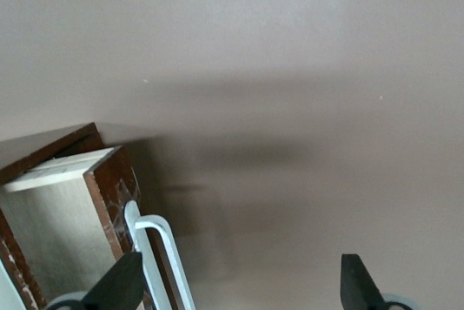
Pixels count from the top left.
Is the separation between the white handle and the tool tip below 17 cm? Return a boolean. False
